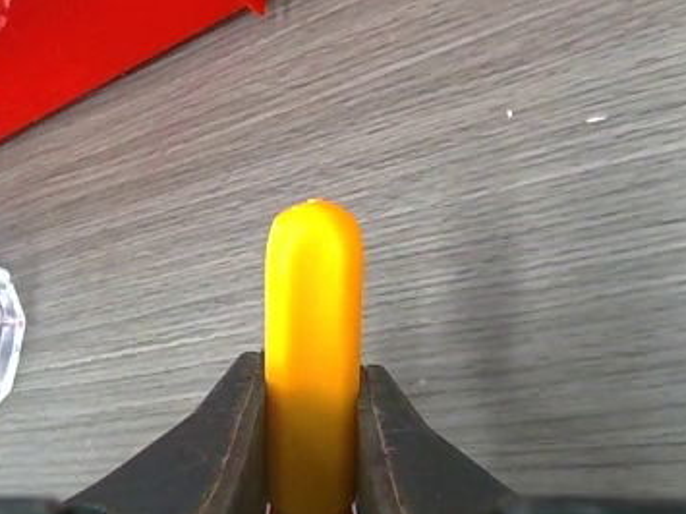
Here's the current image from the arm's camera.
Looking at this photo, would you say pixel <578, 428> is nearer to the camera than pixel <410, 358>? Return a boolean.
True
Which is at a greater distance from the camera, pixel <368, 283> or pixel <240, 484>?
It's pixel <368, 283>.
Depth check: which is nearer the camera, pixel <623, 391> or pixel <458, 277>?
Pixel <623, 391> is nearer the lens.
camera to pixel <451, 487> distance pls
About 8.5 centimetres from the camera.
